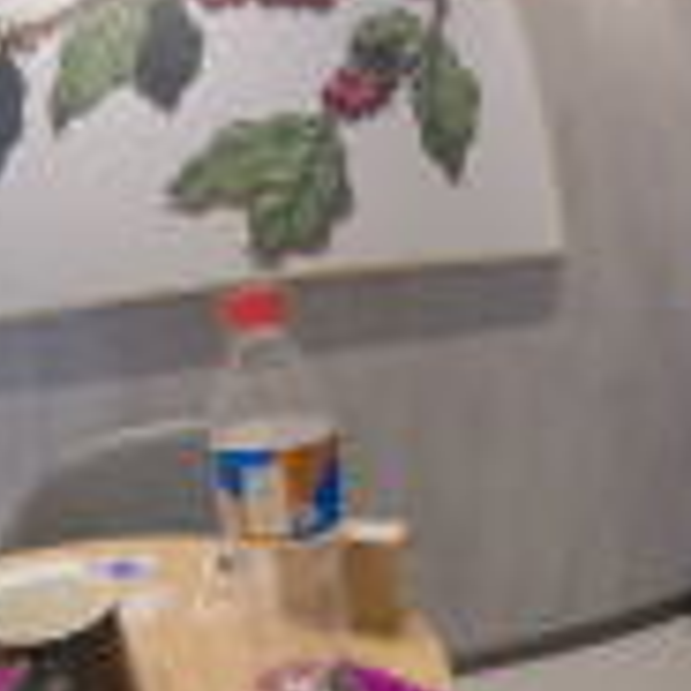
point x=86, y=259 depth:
130.1 cm.
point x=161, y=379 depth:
140.4 cm.
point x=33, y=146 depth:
125.4 cm.
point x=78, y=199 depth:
128.4 cm.
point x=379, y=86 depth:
136.4 cm.
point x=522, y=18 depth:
144.7 cm.
